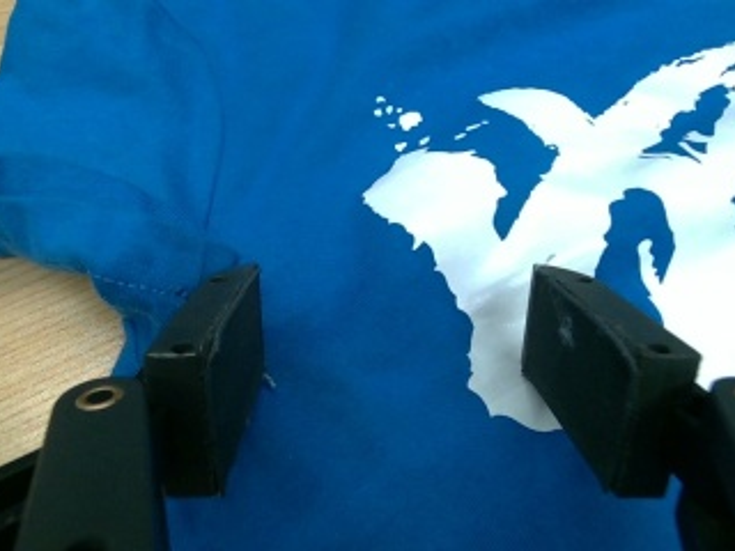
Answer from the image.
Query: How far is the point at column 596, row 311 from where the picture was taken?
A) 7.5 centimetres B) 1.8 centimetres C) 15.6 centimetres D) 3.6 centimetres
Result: A
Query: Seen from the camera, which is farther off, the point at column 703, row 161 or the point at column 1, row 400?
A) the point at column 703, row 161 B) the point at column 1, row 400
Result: A
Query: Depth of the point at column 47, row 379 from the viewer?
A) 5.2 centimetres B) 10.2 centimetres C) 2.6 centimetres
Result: B
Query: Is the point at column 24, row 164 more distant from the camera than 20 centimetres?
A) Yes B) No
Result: B
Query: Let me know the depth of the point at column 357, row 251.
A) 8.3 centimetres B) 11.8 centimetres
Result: B
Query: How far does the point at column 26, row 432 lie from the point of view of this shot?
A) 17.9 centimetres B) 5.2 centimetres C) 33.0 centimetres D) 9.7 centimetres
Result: D
